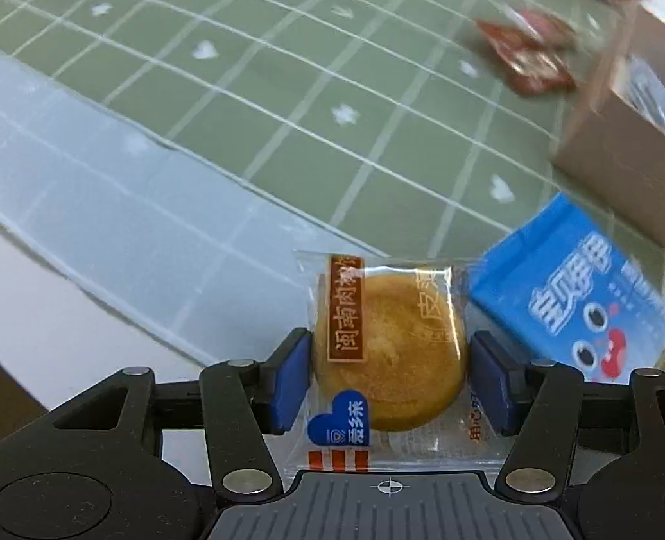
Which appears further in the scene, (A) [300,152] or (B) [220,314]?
(A) [300,152]

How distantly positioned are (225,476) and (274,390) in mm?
37

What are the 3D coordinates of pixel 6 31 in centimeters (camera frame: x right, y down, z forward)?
(-24.8, -16.5, 26.0)

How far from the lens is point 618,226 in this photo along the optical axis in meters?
0.27

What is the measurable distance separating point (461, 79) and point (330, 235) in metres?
0.16

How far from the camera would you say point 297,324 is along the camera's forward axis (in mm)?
212

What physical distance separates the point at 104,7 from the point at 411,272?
0.983 ft

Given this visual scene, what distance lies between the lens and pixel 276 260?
0.22 m

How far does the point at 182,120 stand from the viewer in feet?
0.82

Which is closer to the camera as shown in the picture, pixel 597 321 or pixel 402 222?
pixel 597 321

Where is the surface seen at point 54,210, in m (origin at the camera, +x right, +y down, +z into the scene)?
(-0.142, -0.026, 0.213)

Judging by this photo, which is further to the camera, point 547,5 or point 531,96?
point 547,5

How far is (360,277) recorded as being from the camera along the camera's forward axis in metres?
0.15

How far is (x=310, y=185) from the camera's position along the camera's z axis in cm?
24.6

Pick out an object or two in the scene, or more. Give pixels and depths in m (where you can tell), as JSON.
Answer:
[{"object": "clear wrapper", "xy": [389, 353]}, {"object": "green checked mat", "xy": [271, 46], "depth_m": 0.285}, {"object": "red snack packet", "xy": [527, 56], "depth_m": 0.315}]

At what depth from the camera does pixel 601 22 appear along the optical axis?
0.41 metres

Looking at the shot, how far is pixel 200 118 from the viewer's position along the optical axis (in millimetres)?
252
